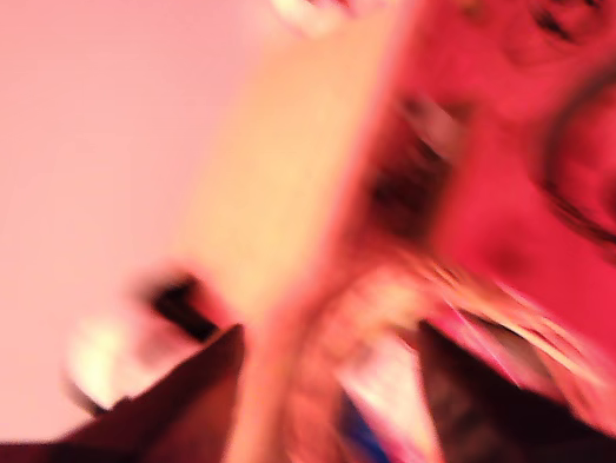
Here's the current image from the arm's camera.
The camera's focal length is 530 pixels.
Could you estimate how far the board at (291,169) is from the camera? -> I'd say 471 mm.
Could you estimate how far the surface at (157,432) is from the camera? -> I'd say 83 mm.
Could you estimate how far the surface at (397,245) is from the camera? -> I'd say 516 mm.
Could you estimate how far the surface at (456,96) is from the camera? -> I'd say 560 mm.
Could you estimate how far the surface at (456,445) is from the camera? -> I'd say 103 mm.
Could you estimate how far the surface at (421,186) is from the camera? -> I'd say 528 mm.
